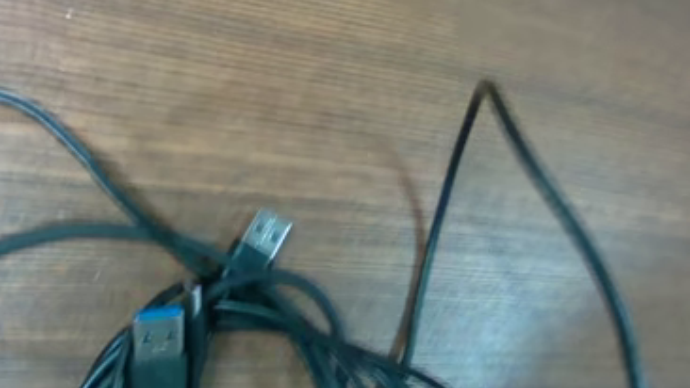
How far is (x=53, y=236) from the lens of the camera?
0.576 feet

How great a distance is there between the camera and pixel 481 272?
23.7 cm

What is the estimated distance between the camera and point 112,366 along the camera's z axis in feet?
0.55

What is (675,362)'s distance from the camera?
0.27 meters

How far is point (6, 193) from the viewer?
0.17 meters

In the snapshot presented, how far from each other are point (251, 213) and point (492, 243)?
0.321ft

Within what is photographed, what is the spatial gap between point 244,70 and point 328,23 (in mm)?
38

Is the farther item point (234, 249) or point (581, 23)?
point (581, 23)

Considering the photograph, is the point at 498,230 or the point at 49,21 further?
the point at 498,230

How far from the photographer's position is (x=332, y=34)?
22.3 cm

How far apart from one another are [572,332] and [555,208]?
5.2 centimetres

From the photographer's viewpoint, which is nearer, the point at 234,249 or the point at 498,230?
the point at 234,249

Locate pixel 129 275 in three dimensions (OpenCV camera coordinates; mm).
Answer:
(-66, 25, 183)

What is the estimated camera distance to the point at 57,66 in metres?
0.18

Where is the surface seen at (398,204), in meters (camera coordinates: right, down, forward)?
(0.020, 0.004, 0.225)

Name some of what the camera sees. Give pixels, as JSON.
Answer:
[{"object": "cables", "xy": [161, 364]}]

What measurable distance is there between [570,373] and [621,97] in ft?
0.41

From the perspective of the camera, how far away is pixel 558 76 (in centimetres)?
26.6
